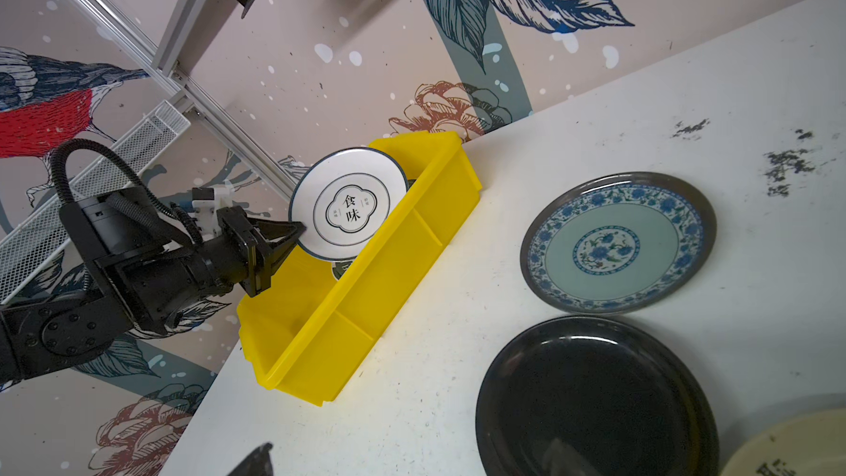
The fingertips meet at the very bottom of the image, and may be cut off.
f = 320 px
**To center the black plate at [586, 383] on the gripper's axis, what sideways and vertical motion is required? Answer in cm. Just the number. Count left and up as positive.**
(-13.3, -8.8)

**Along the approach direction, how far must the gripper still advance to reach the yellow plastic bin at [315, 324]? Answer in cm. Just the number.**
23.3

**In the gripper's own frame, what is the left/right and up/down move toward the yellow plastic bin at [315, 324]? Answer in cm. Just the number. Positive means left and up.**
(11.0, -11.1)

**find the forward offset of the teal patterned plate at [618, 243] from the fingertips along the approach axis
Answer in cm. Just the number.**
21.7

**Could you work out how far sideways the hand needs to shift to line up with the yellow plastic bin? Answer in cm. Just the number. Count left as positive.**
11.0

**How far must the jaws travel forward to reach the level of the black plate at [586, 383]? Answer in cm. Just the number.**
12.5

